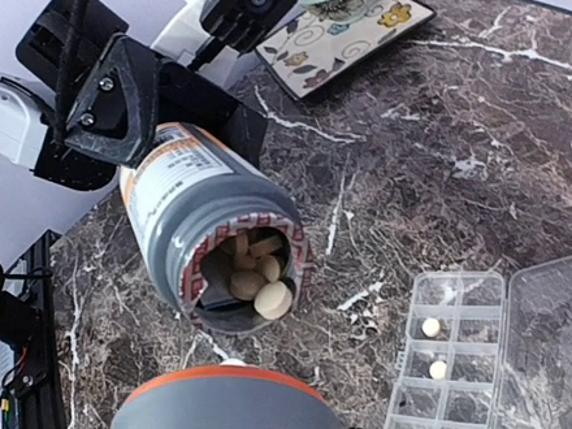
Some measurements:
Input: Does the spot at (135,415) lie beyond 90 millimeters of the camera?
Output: No
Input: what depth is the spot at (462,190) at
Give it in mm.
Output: Around 349 millimeters
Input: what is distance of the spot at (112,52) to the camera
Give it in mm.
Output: Around 205 millimeters
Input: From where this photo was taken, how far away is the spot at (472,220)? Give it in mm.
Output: Around 328 millimeters
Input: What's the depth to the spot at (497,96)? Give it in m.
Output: Around 0.39 meters
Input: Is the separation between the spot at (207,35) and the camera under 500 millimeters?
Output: Yes
